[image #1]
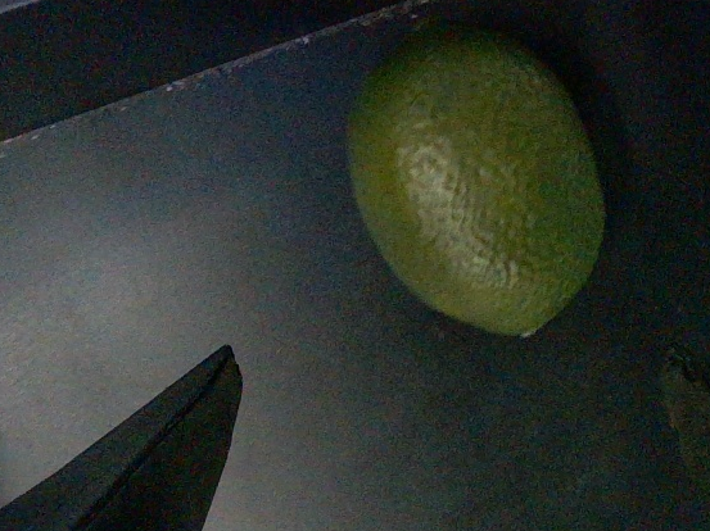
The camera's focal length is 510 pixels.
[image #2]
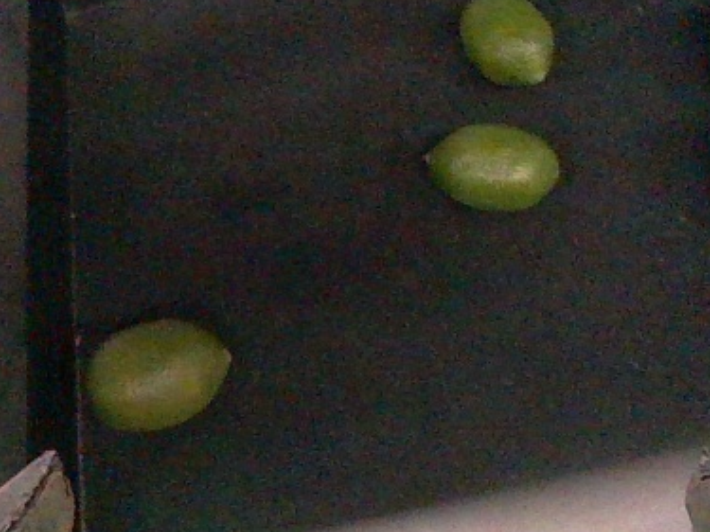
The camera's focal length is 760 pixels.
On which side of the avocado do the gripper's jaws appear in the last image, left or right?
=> Right.
